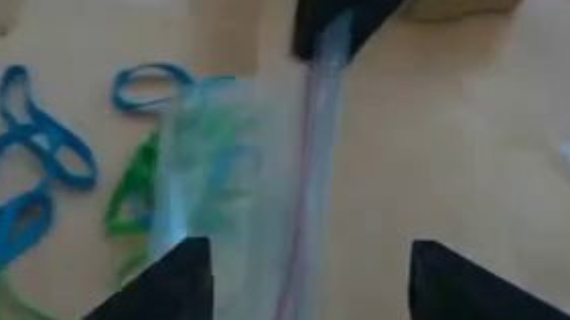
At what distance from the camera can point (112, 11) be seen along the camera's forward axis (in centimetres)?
36.8

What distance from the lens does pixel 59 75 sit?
0.320 meters

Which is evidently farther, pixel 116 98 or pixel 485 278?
pixel 116 98

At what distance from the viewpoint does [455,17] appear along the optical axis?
453 mm

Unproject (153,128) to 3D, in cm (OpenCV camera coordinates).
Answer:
(-6.3, -1.5, 31.0)

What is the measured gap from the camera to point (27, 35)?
0.334 metres

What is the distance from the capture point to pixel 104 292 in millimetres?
244

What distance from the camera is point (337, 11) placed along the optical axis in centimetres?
13.8

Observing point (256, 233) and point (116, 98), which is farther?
point (116, 98)

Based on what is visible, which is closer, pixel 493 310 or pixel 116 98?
pixel 493 310

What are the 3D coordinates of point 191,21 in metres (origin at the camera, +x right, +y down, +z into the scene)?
(-0.055, -0.080, 0.378)

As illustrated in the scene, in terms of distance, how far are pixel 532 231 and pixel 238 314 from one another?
0.160m

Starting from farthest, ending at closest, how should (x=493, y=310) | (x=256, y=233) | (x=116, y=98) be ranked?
(x=116, y=98), (x=256, y=233), (x=493, y=310)

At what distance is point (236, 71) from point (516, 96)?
6.73 inches

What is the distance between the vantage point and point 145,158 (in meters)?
0.289

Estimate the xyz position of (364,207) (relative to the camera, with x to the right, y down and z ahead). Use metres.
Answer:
(0.036, 0.022, 0.308)

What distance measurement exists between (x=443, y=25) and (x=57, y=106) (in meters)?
0.260

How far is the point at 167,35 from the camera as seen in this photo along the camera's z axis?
1.192 feet

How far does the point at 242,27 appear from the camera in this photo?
1.269ft

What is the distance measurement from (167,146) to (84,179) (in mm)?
39

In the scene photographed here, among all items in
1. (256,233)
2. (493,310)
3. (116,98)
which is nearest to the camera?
(493,310)

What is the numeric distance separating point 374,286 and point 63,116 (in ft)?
0.524

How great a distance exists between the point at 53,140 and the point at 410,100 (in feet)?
0.644
